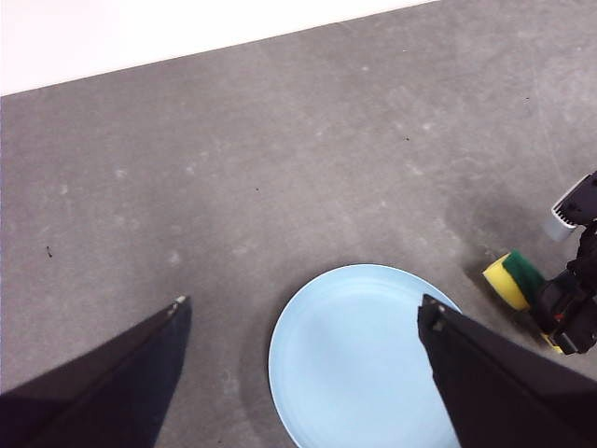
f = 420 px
Can you tell me which is farther away, pixel (543,124) or pixel (412,245)? Answer: I'd go with pixel (543,124).
Is pixel (468,362) or pixel (432,404) the nearer one? Answer: Pixel (468,362).
At what distance from the camera does pixel (399,256) appear? A rough figure will do. Answer: Pixel (399,256) sits about 48 centimetres away.
How much is the distance from pixel (399,256) to pixel (468,362)? A rough figure will do. Answer: Approximately 39 centimetres.
Estimate the camera's range to pixel (132,180). A rough figure will do. Answer: About 52 centimetres.
